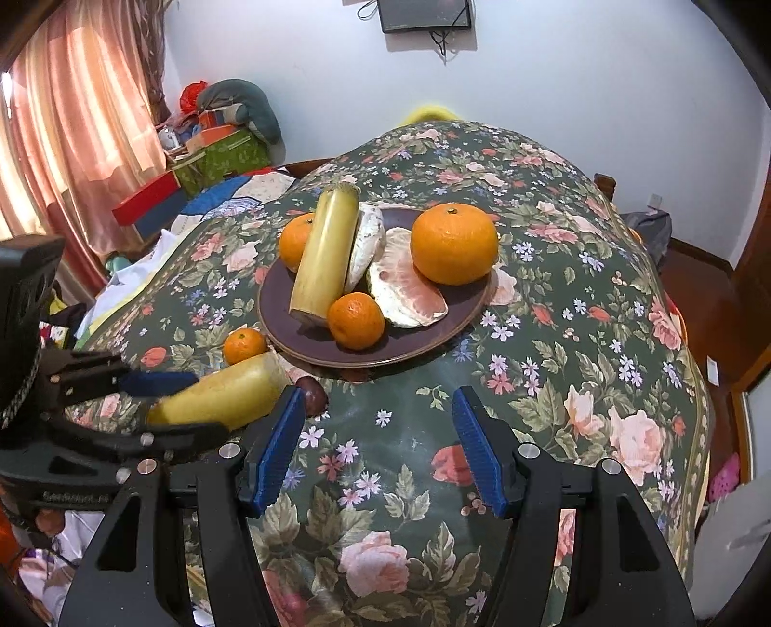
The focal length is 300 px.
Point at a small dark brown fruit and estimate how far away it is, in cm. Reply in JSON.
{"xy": [317, 399], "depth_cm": 17.6}
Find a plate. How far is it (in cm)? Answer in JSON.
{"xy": [312, 345], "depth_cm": 20.9}
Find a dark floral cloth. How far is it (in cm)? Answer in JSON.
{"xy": [378, 527], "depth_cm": 12.2}
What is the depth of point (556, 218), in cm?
30.2
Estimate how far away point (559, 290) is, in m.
0.22
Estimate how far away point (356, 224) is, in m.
0.23
